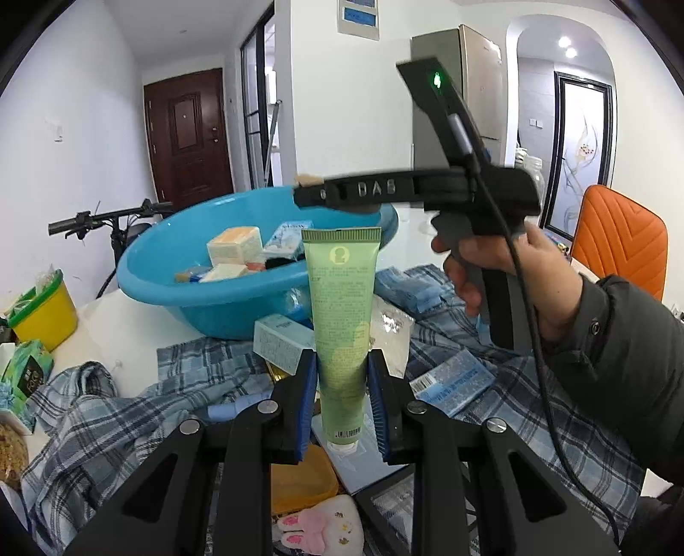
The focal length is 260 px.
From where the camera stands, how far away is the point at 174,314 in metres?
0.226

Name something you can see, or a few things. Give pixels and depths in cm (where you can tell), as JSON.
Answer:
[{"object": "yellow tub", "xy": [42, 312]}, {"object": "pale green tube", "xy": [342, 308], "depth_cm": 11.0}, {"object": "yellow pouch", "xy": [303, 478], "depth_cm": 12.4}, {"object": "teal box", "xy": [281, 342], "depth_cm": 17.5}, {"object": "orange chair", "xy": [615, 244]}, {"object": "blue basin", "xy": [222, 299], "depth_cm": 15.8}]

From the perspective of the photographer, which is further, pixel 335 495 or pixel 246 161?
pixel 246 161

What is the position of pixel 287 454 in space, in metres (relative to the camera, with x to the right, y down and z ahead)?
(-0.016, 0.049, 0.065)

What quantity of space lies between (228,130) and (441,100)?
4.036 m

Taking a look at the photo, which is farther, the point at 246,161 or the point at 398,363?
the point at 246,161

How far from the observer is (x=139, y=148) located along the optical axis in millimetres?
2101

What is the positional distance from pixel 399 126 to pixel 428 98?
6.159ft

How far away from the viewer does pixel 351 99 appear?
134.8 centimetres

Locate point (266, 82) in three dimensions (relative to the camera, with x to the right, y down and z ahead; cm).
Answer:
(-67.9, -186.5, 176.9)

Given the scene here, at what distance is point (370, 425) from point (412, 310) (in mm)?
140

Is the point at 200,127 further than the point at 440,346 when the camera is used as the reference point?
Yes

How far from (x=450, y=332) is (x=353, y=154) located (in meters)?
1.605

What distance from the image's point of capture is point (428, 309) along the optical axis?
10.92 inches

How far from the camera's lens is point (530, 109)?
1961mm

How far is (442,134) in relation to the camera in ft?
0.398

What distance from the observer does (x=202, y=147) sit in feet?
10.032

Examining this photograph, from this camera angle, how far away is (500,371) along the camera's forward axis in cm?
18.3
